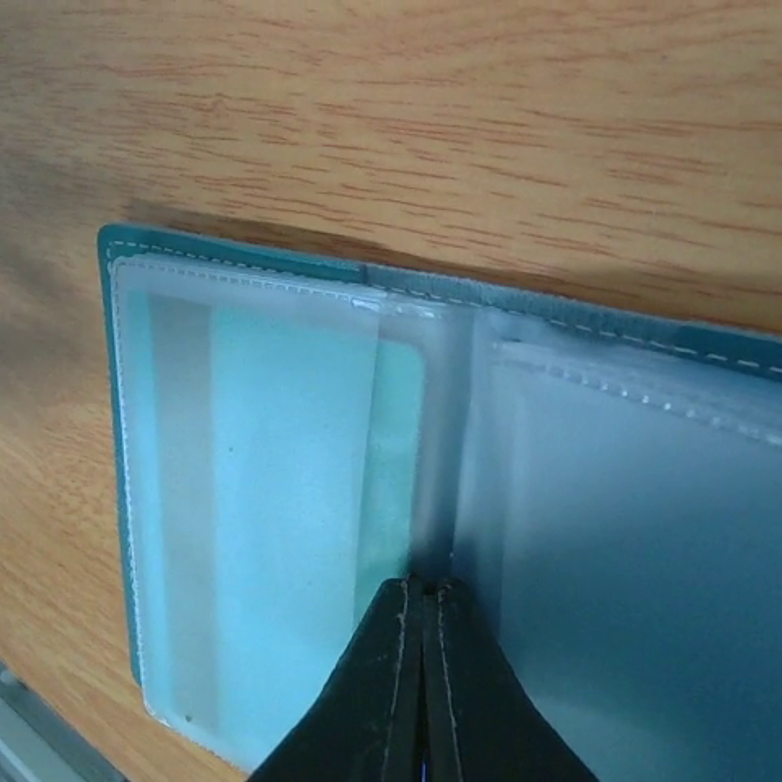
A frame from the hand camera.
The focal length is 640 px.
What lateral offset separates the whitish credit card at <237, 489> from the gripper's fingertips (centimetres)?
left 3 centimetres
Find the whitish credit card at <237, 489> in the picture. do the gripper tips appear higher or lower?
lower
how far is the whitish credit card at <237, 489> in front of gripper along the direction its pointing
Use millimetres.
~14 millimetres
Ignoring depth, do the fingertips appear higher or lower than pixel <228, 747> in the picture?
higher
